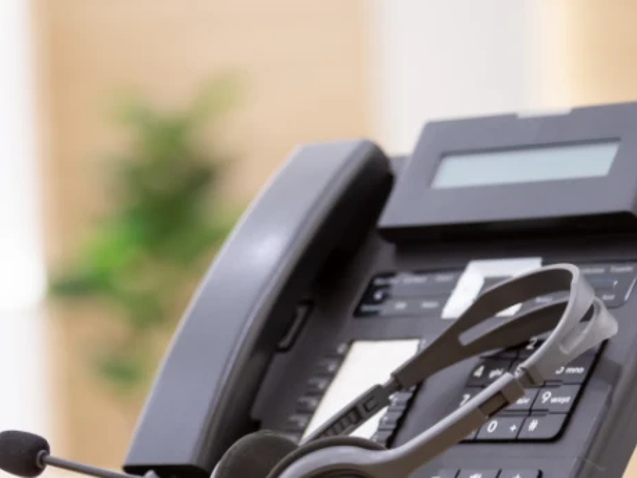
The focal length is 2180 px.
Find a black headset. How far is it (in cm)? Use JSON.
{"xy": [361, 470], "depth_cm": 79.1}
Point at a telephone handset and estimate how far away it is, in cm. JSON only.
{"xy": [253, 305], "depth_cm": 98.9}
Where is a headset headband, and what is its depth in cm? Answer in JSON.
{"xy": [494, 339], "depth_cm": 88.5}
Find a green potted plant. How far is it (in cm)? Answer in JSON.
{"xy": [149, 239], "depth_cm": 435.8}
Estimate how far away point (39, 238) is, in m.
4.917
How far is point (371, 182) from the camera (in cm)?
103.4
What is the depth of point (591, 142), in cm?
94.4
